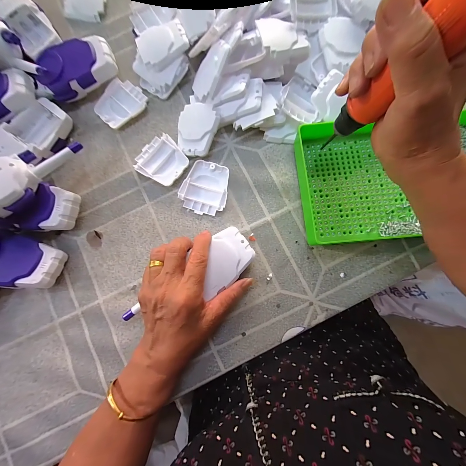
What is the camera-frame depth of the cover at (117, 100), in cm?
29.6
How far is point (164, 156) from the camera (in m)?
0.283
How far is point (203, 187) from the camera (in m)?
0.278
